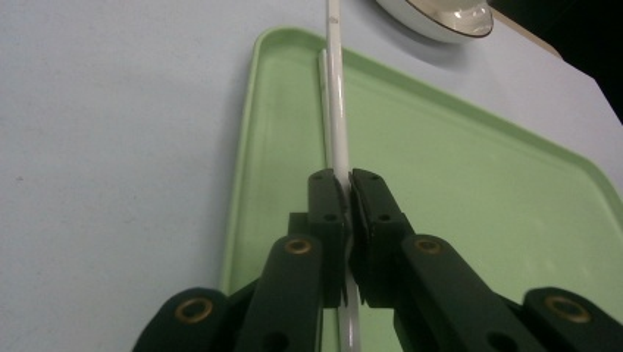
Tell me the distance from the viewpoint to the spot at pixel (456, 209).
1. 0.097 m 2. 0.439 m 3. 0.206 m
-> 3.
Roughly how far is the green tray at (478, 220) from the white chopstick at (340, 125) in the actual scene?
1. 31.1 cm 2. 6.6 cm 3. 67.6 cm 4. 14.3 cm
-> 4.
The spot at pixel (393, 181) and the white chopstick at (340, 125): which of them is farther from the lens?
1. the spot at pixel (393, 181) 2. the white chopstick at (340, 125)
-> 1.
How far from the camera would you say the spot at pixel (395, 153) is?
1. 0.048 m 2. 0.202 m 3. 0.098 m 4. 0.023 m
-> 2.
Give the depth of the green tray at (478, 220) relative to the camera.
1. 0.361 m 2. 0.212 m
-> 2.
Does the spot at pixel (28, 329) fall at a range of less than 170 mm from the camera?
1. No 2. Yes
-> 2.
